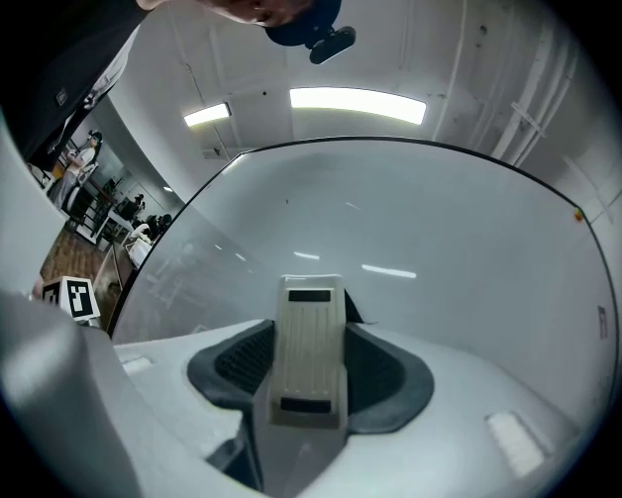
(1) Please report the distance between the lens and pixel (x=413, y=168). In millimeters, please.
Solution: 223 millimeters
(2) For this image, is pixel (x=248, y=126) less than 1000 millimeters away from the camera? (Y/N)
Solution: N
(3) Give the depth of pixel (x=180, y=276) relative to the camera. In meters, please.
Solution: 0.228 meters
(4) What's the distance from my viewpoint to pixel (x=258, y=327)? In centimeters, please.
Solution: 8.2 centimeters
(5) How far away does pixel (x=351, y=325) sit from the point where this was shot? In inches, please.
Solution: 3.6 inches
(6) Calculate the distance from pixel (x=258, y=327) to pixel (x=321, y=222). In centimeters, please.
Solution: 15.2 centimeters
